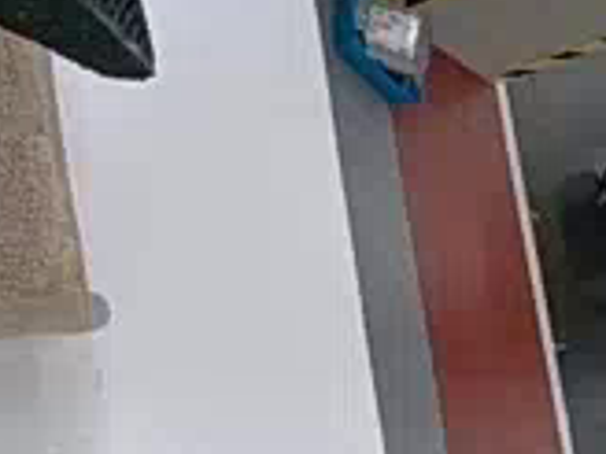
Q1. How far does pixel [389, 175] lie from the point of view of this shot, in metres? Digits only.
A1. 2.16

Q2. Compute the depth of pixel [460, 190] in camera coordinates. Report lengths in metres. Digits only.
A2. 2.53

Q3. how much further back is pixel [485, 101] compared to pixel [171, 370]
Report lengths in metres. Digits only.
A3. 2.62

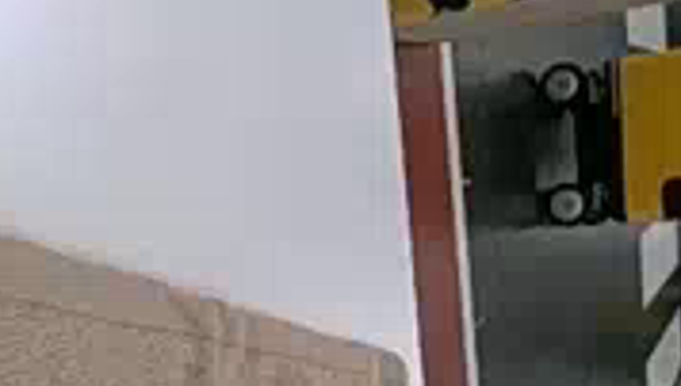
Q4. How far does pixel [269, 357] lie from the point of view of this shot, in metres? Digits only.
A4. 0.34

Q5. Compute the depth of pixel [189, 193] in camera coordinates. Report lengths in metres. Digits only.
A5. 0.32

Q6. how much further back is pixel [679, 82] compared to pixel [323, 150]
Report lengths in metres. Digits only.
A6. 3.37

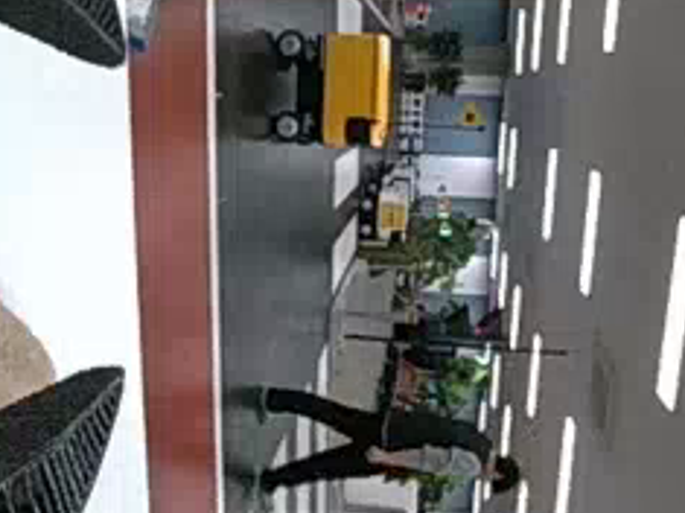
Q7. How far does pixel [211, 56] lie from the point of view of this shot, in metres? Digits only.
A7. 3.02

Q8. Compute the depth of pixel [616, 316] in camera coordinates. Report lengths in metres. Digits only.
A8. 5.47

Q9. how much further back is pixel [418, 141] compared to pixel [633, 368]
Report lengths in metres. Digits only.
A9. 5.78

